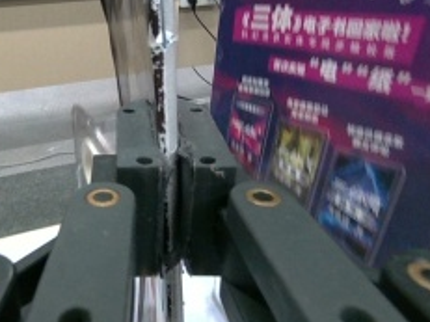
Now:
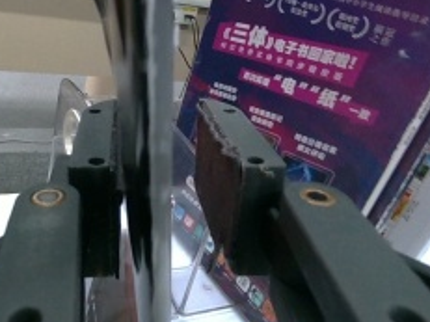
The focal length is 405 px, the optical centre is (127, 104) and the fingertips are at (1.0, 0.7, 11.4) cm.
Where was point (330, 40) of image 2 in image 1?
[372, 8]
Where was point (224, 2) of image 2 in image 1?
out of view
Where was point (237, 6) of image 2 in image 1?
out of view
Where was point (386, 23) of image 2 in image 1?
out of view
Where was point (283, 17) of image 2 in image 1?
out of view
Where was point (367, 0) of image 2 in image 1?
out of view
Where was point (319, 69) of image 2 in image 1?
[363, 48]
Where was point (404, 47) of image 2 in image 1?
out of view
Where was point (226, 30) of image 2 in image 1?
[244, 17]
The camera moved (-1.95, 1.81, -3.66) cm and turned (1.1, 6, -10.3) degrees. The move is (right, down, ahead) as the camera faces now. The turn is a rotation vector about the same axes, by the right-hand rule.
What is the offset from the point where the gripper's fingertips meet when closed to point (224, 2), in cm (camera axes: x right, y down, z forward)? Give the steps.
In image 1: out of view, so can't triangulate
Estimated depth ~ 34.4 cm
Right of the camera = (x - centre x) * depth / focal length = (224 - 127) * 34.4 / 405 = 8.2 cm
Down from the camera = (y - centre y) * depth / focal length = (2 - 104) * 34.4 / 405 = -8.7 cm
Offset = (right, down, depth) - fingertips = (8.2, -8.7, 34.4) - (1.0, 0.7, 11.4) = (7.2, -9.4, 23.0) cm
Would the fingertips close on that exact spot? no
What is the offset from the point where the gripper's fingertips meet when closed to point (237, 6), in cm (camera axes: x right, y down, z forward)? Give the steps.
In image 1: out of view, so can't triangulate
Estimated depth ~ 33.3 cm
Right of the camera = (x - centre x) * depth / focal length = (237 - 127) * 33.3 / 405 = 9.0 cm
Down from the camera = (y - centre y) * depth / focal length = (6 - 104) * 33.3 / 405 = -8.1 cm
Offset = (right, down, depth) - fingertips = (9.0, -8.1, 33.3) - (1.0, 0.7, 11.4) = (8.0, -8.8, 21.9) cm
Would the fingertips close on that exact spot? no
